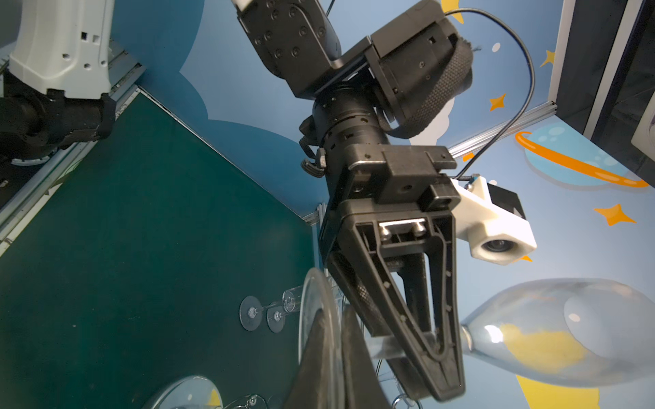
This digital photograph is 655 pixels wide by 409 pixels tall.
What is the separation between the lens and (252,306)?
56.0 centimetres

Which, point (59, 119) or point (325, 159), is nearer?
point (325, 159)

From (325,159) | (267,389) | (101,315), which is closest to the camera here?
(325,159)

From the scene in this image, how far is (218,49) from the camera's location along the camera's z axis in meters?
0.54

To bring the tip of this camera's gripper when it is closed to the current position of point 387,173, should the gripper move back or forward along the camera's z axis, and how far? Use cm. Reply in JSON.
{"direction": "forward", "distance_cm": 3.1}

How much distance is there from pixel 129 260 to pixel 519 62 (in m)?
1.01

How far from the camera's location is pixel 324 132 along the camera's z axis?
7.02 inches

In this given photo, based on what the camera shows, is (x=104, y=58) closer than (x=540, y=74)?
Yes

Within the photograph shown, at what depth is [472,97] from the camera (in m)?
0.71

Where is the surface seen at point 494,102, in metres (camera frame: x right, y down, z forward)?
(0.525, -0.250, 0.731)

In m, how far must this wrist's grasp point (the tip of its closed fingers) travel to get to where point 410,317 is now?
0.05

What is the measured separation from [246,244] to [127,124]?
14.10 inches

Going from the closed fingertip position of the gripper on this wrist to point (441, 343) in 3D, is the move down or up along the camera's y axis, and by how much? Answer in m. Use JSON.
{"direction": "down", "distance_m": 0.024}

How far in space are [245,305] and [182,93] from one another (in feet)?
1.75

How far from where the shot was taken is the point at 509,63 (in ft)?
2.13

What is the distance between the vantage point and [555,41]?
24.31 inches

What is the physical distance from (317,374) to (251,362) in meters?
0.56

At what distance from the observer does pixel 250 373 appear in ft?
1.60

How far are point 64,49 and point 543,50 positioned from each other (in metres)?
0.97

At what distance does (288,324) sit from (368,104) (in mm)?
644

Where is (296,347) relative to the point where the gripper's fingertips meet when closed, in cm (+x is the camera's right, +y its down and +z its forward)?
(-9.1, 36.9, 54.2)

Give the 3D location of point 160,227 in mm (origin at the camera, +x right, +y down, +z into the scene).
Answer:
(-327, 74, 442)

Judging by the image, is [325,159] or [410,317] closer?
[410,317]

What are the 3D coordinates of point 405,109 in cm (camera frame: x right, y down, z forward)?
(5.7, -5.4, 17.1)

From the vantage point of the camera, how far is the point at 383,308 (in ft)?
0.38

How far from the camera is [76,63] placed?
0.779 feet

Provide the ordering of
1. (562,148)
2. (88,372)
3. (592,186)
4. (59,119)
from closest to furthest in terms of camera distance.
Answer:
(59,119) → (88,372) → (592,186) → (562,148)
